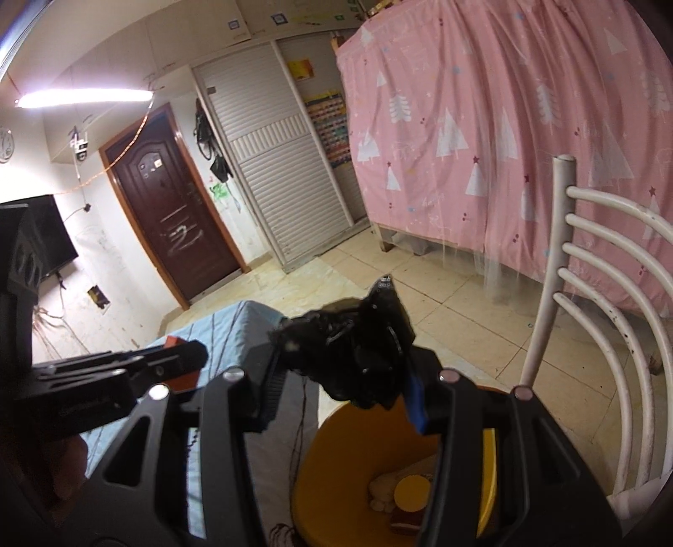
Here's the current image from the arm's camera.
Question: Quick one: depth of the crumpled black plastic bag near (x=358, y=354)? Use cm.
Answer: The crumpled black plastic bag near (x=358, y=354) sits about 9.4 cm away.

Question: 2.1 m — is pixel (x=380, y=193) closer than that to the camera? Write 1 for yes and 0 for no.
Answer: 1

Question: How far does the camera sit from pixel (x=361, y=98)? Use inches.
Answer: Pixel (x=361, y=98) sits about 53.9 in away.

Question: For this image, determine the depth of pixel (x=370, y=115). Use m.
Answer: 1.361 m or so.

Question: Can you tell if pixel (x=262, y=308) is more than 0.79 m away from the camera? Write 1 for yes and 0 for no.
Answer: 0

